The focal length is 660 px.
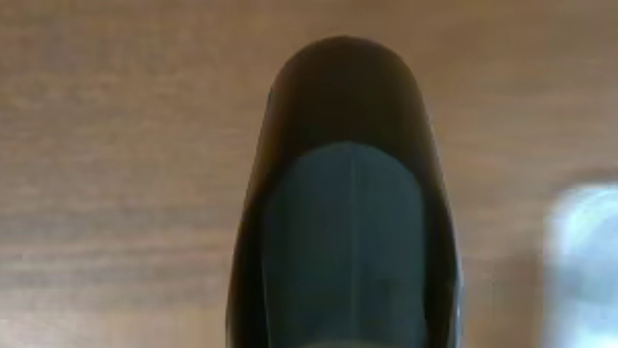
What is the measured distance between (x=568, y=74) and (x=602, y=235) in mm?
68

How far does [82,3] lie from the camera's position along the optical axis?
0.250m

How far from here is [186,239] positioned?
0.275m

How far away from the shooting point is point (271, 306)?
3.43 inches

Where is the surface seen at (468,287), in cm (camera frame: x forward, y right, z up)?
(27.3, 6.7, -4.7)

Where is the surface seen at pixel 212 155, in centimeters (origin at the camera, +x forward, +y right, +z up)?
(26.4, -3.8, 0.7)

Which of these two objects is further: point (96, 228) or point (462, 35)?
point (96, 228)

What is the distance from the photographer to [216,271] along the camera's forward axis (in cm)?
27.9

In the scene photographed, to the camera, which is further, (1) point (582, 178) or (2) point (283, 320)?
(1) point (582, 178)

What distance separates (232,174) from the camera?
0.871 feet

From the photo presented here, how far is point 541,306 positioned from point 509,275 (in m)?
0.020

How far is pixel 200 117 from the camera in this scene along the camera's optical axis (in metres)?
0.260

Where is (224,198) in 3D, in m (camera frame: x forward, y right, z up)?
(0.269, -0.034, -0.010)

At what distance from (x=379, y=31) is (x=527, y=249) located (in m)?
0.107

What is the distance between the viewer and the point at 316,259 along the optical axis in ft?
0.301

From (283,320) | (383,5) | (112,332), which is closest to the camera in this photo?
(283,320)

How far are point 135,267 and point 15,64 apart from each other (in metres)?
0.093

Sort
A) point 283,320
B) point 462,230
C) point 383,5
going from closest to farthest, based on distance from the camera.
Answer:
point 283,320, point 383,5, point 462,230

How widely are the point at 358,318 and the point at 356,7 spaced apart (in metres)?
0.177

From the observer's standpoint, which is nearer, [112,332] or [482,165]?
[482,165]

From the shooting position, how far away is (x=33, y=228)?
0.279 metres

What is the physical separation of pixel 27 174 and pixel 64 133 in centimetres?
2.4

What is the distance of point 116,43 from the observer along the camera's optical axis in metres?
0.254
